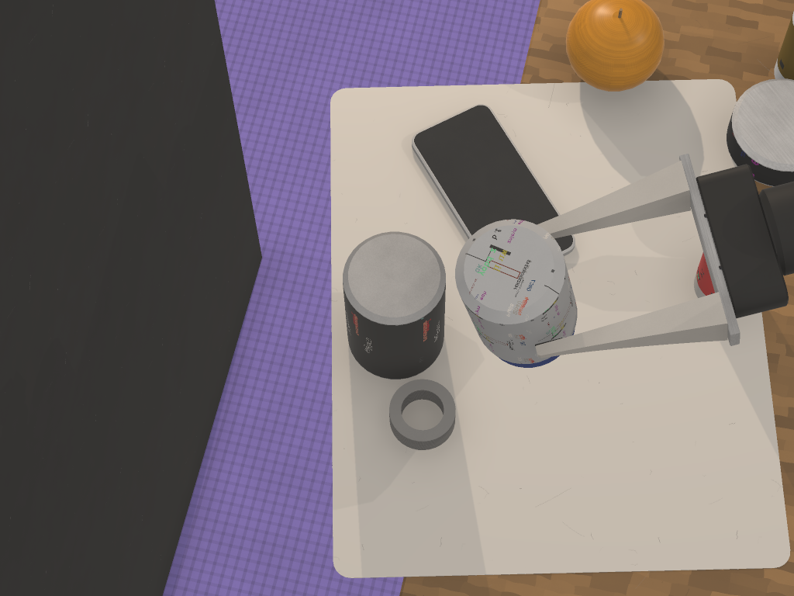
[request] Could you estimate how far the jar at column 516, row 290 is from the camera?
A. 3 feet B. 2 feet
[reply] A.
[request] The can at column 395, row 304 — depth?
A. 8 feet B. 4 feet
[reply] B.
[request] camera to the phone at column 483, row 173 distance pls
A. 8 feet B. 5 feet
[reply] B.
